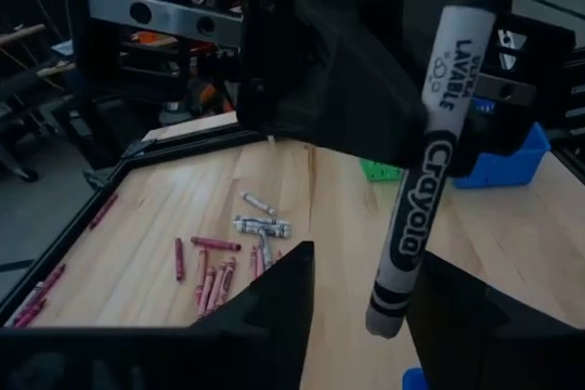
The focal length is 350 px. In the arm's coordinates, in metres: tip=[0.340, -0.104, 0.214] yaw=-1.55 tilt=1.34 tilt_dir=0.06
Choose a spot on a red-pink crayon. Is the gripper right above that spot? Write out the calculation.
Red-pink crayon: at (209, 243)
Going straight down, the gripper lands at: (362, 259)
Error right in the picture ≈ -0.213 m
Error up in the picture ≈ 0.276 m
Picture right, in the arm's axes = (cos(yaw), sin(yaw)) = (cos(-1.55), sin(-1.55)) = (0.021, -1.000)
Picture up, in the arm's axes = (-sin(yaw), cos(yaw)) = (1.000, 0.021)
Move = error right · picture right + error up · picture up = -0.213 · (0.021, -1.000) + 0.276 · (1.000, 0.021) = (0.272, 0.219) m
New position = tip + move = (0.340, -0.104) + (0.272, 0.219) = (0.612, 0.115) m
Length of the move = √(0.272² + 0.219²) = 0.349 m
Lined up (within 0.02 m)? 0.349 ≥ 0.02, so no
